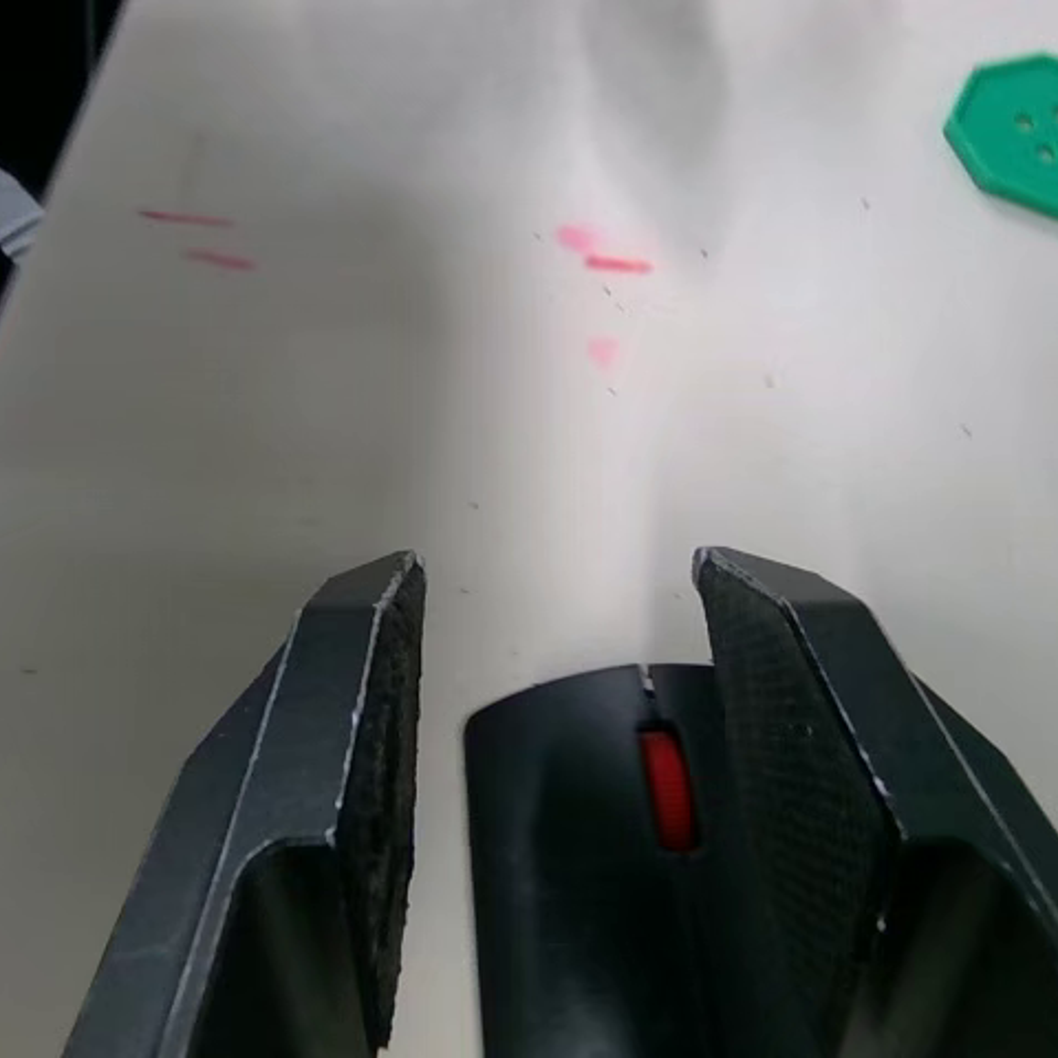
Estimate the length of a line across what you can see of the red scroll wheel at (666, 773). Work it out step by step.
Actual size: about 1.7 cm
Edge pixels: (659, 729), (679, 852)
Size in pixels = sqrt((679 - 659)^2 + (852 - 729)^2) = 125 px
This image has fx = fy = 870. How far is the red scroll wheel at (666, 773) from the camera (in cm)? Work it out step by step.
Distance from the camera = focal length * actual size / size in pixels = 870 * 1.7 / 125 = 11.8 cm
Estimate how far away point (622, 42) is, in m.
0.220
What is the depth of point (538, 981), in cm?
11.6
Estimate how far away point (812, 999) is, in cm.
7.0
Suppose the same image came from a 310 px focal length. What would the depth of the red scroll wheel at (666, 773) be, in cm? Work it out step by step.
Distance from the camera = focal length * actual size / size in pixels = 310 * 1.7 / 125 = 4.2 cm
